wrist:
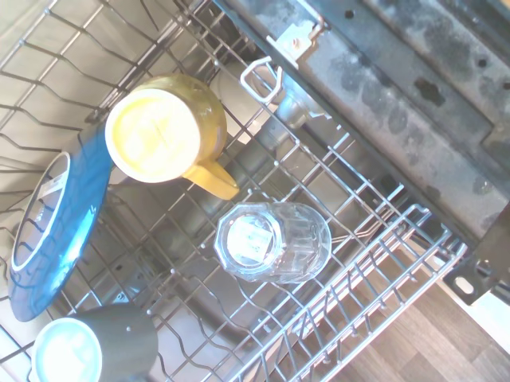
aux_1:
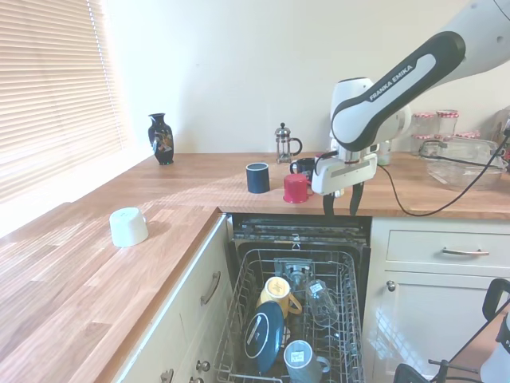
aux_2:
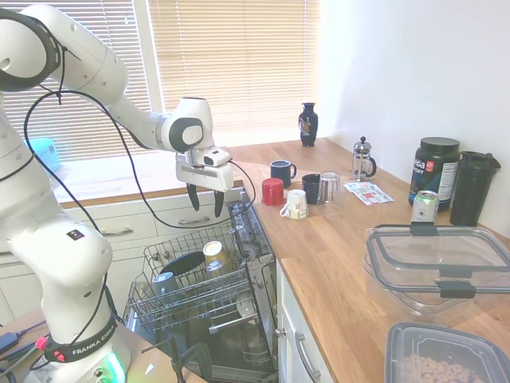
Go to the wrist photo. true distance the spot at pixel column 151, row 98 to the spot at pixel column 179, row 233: 19.1 centimeters
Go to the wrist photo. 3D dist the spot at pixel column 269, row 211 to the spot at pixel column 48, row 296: 20.9 centimeters
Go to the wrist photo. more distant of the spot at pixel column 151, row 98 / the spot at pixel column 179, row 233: the spot at pixel column 179, row 233
